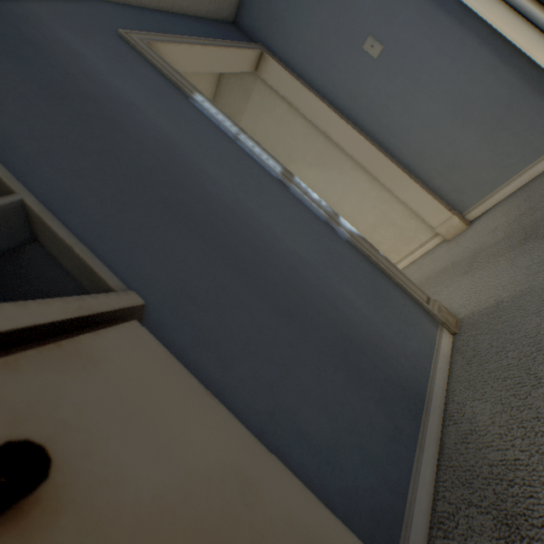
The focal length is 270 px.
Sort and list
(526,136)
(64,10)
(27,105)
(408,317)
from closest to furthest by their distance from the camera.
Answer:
(27,105) → (408,317) → (64,10) → (526,136)

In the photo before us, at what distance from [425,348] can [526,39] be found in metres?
1.65

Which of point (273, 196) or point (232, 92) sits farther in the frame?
point (232, 92)

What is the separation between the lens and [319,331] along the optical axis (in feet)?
3.00

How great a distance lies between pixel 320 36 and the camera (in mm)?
2000

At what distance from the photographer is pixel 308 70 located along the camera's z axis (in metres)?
2.16

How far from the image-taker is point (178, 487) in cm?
31

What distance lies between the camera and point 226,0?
6.78ft

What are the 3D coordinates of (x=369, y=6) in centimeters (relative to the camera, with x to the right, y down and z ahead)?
(64, -174, 178)

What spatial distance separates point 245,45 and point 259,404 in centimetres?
246

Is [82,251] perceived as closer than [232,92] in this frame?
Yes

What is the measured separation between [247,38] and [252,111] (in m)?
0.53

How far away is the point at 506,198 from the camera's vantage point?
6.15 feet

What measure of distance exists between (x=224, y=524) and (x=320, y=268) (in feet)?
2.86

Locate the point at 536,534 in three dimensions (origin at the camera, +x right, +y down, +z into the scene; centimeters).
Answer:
(54, 53, 55)

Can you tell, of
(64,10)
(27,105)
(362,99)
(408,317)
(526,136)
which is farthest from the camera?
(362,99)

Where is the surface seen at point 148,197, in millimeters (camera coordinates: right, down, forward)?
(-411, -247, 903)

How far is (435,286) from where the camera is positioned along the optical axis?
1743 mm

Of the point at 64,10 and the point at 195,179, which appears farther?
the point at 64,10

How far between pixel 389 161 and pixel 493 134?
63cm

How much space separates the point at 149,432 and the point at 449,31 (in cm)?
244

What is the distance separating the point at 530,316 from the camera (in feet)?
3.17

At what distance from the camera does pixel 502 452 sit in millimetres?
712
